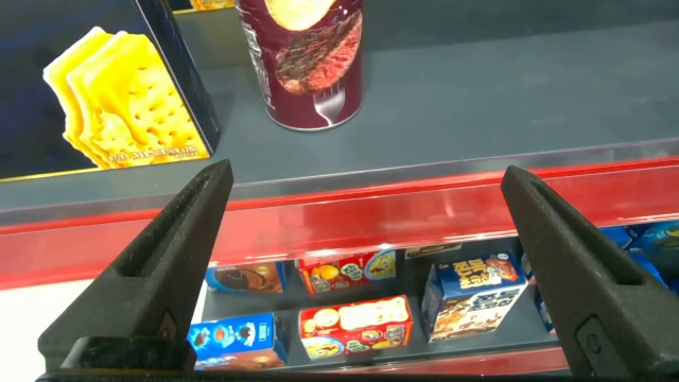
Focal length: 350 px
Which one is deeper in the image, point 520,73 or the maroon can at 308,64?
Point 520,73.
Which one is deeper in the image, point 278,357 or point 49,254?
Point 278,357.
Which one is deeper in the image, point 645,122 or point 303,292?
Point 303,292.
